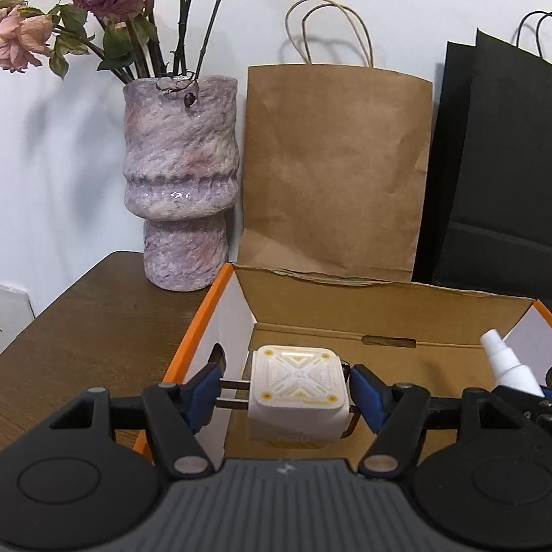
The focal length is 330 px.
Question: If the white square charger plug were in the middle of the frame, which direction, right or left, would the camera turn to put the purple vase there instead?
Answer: left

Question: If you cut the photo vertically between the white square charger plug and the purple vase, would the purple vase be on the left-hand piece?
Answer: yes

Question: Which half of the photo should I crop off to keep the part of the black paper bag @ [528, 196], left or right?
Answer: left

